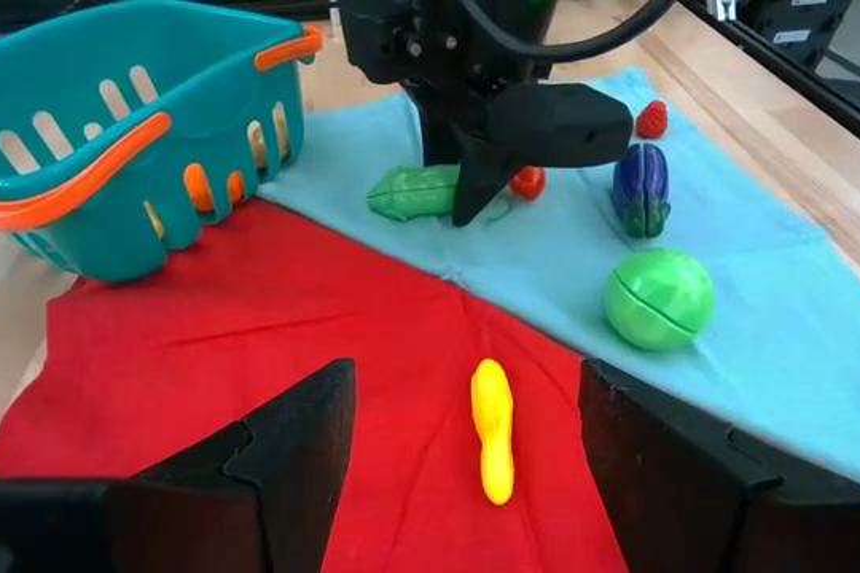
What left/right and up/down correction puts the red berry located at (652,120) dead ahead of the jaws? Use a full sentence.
In the plane at right angles to the fingers, the tool must move to align with the red berry located at (652,120) by 16.2cm to the right and 4.5cm up.
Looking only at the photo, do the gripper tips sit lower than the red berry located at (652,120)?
Yes.
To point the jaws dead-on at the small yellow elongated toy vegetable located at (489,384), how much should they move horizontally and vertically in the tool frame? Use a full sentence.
To face the small yellow elongated toy vegetable head-on, the hand should translate 1.9cm to the right and 6.1cm down.
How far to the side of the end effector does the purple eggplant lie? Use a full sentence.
The left/right gap between the gripper fingers and the purple eggplant measures 12.0cm to the right.
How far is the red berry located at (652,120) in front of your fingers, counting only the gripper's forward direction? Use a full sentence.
The remaining forward travel before the fingers are even with the red berry located at (652,120) is 31.2cm.
